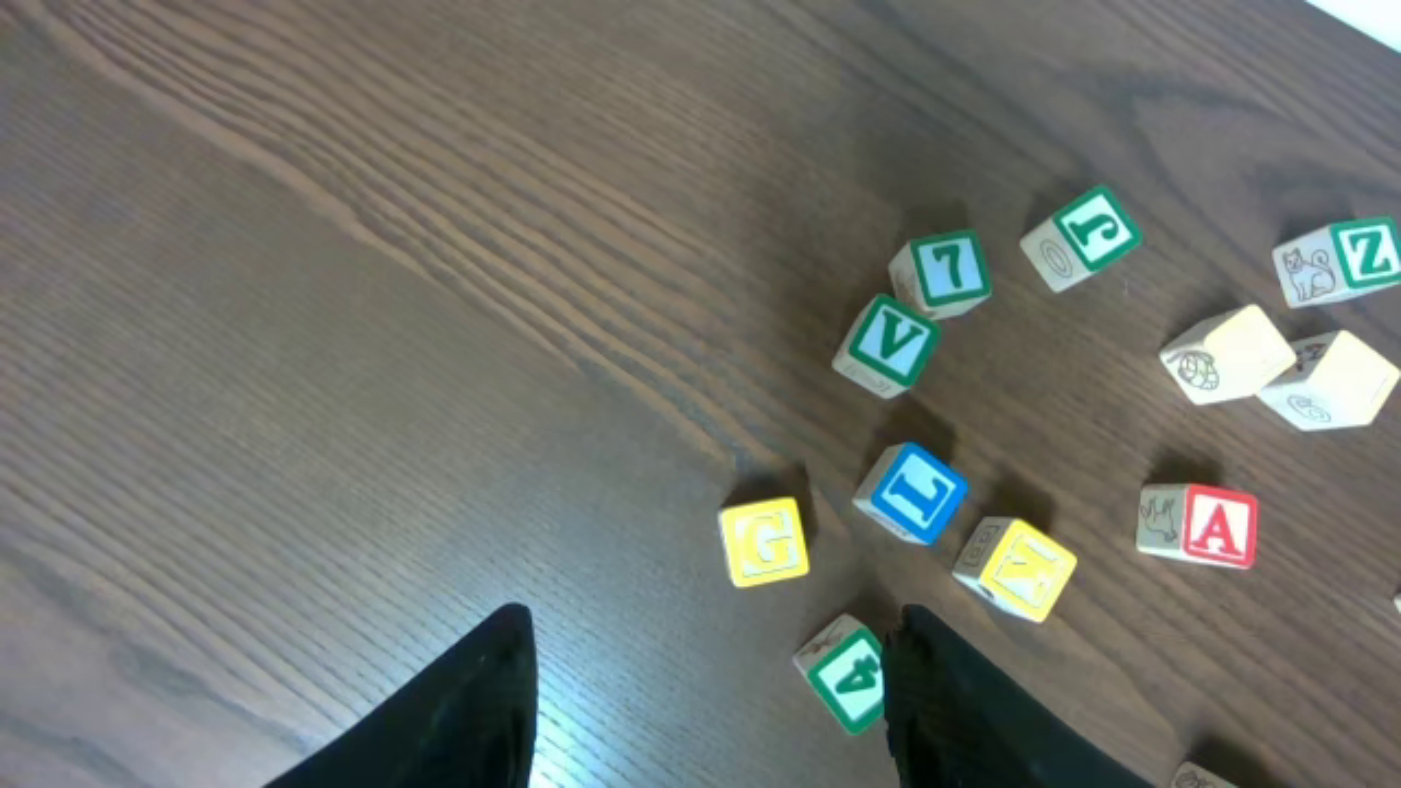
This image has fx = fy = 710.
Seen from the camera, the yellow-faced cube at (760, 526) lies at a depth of 10.9 inches.
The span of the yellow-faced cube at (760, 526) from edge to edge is 1.2 inches.
